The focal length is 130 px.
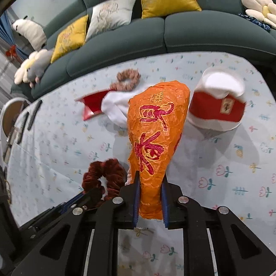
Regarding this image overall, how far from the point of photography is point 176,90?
0.408 feet

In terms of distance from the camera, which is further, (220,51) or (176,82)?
(220,51)

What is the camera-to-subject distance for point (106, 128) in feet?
0.815

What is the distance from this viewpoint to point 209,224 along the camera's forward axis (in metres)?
0.057

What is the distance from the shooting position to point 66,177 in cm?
23.8

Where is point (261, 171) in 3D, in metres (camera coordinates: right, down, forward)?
(0.173, 0.046, 0.119)

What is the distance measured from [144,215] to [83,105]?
0.299 meters

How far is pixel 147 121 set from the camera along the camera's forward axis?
4.51 inches

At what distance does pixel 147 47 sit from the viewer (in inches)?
22.51

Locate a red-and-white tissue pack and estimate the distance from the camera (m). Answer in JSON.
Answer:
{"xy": [217, 106], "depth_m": 0.138}

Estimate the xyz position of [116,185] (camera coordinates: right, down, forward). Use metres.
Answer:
(-0.031, 0.064, 0.170)

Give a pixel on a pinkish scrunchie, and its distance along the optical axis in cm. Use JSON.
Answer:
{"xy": [127, 79], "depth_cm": 28.7}

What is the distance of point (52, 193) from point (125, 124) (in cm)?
23.2

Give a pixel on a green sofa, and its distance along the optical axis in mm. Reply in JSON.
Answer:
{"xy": [214, 38], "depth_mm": 422}

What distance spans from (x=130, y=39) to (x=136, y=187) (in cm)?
74.8

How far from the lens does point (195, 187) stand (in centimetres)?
15.1

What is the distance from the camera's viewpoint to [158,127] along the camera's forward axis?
10.8cm

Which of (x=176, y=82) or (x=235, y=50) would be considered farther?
(x=235, y=50)

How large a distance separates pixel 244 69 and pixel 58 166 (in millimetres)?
481

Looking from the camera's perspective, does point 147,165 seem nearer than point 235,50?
Yes
